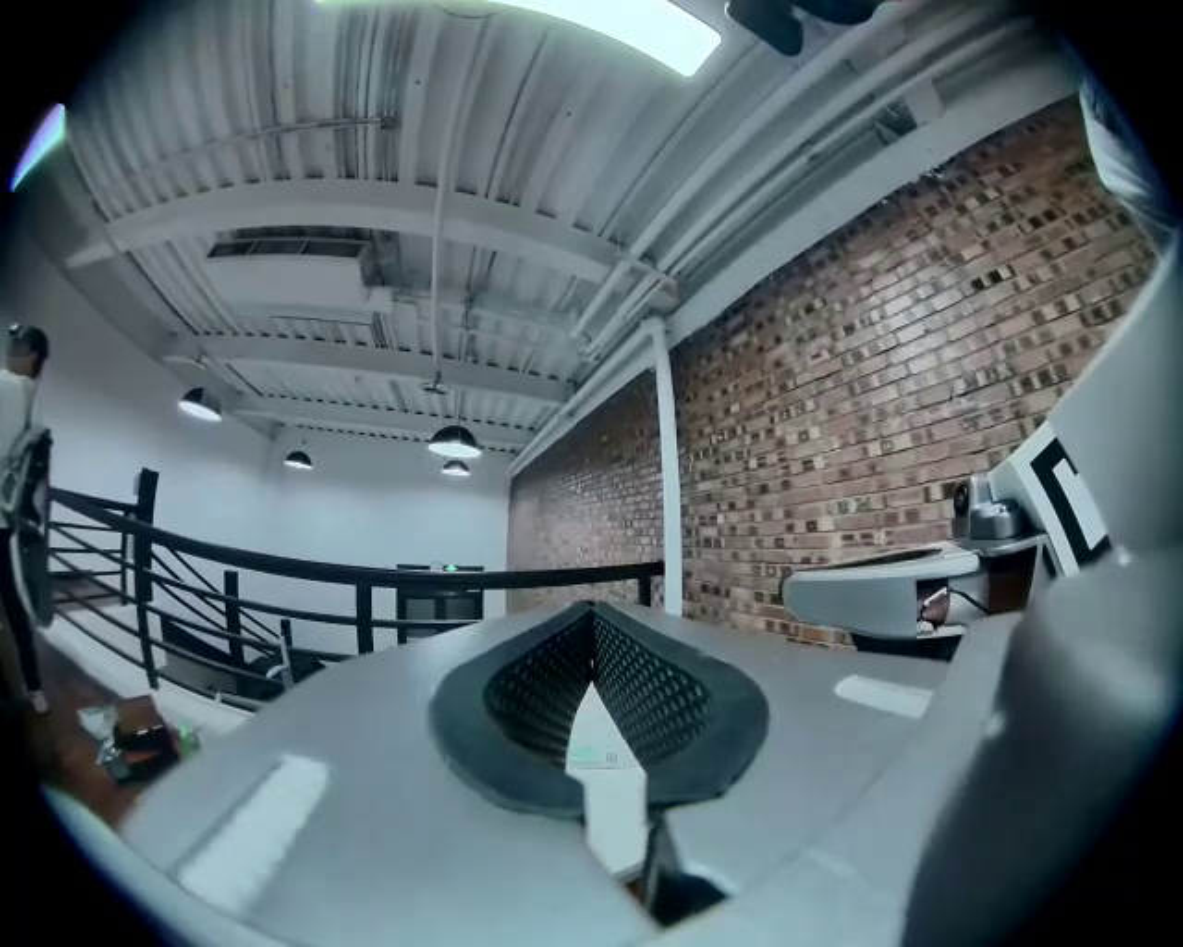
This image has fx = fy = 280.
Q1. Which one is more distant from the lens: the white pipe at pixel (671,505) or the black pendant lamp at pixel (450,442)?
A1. the black pendant lamp

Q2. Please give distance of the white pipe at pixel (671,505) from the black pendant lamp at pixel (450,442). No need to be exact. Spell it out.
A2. one thousand nine hundred sixty millimetres

